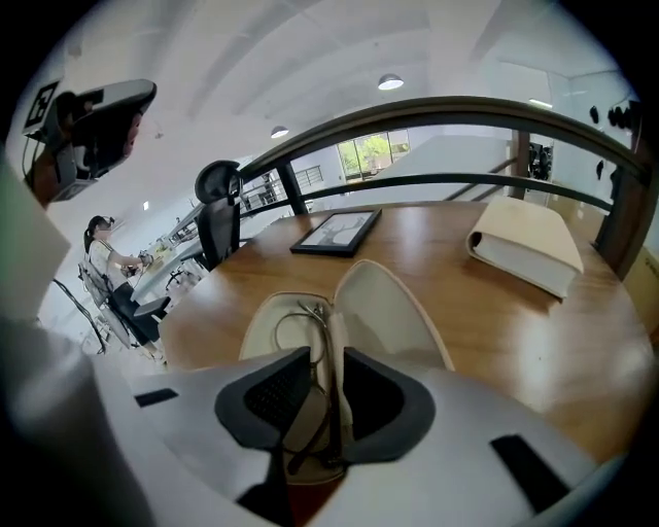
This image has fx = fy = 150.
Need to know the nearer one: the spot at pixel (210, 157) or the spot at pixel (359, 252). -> spot at pixel (359, 252)
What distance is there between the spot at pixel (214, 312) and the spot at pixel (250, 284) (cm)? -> 8.9
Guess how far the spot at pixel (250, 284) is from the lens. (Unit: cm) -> 28.8
